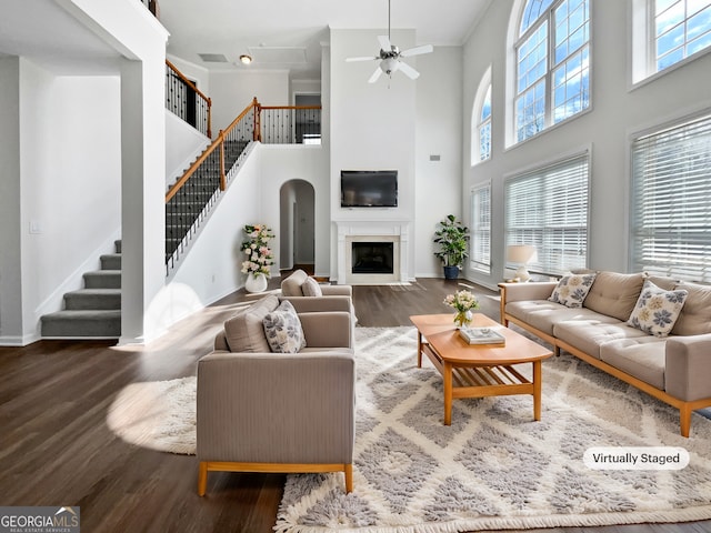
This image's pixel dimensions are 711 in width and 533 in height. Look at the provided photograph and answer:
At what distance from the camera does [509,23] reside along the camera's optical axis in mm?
6789

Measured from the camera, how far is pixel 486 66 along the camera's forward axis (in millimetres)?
7969

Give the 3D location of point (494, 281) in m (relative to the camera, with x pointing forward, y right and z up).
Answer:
(7.68, 2.80, -0.30)

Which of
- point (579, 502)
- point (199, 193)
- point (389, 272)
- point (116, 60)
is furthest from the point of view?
point (389, 272)

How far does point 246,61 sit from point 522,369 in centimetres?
992

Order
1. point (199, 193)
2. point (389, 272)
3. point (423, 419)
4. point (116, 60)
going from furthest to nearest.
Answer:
point (389, 272), point (199, 193), point (116, 60), point (423, 419)

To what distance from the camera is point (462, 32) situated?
8.73m

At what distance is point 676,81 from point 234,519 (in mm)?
4714

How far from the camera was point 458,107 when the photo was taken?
9.38 m

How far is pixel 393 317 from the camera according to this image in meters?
5.32

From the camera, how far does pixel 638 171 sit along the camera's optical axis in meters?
3.93

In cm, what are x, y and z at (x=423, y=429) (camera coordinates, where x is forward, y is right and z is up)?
(227, 41, -97)

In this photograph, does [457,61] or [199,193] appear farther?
[457,61]

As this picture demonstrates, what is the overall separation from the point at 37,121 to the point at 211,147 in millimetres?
2489

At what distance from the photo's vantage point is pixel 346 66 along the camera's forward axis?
8.54 meters

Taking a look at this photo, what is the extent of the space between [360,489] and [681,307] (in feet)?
9.02

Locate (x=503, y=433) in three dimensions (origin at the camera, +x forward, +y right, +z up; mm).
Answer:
(2219, 860, -969)

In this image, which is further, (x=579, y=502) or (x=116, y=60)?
(x=116, y=60)

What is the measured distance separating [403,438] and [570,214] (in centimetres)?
433

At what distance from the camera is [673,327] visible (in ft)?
9.55

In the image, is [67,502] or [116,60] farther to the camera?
[116,60]

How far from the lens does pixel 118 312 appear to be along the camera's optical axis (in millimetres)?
4320

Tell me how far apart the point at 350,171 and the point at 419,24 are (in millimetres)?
3523
